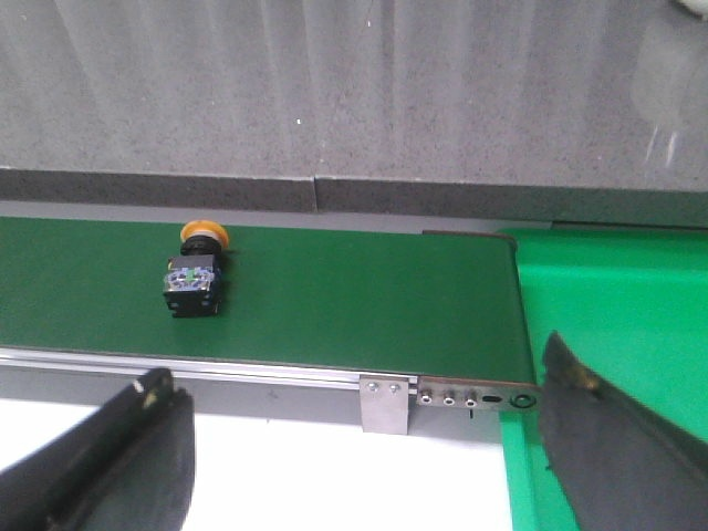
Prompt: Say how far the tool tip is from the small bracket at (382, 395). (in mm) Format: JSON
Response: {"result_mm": 267}

